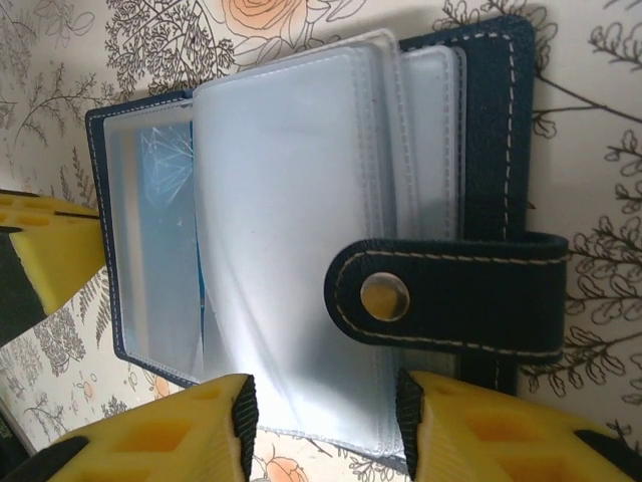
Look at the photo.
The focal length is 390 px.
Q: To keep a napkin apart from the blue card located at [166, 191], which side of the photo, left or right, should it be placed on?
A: Right
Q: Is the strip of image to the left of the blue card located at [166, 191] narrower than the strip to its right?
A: Yes
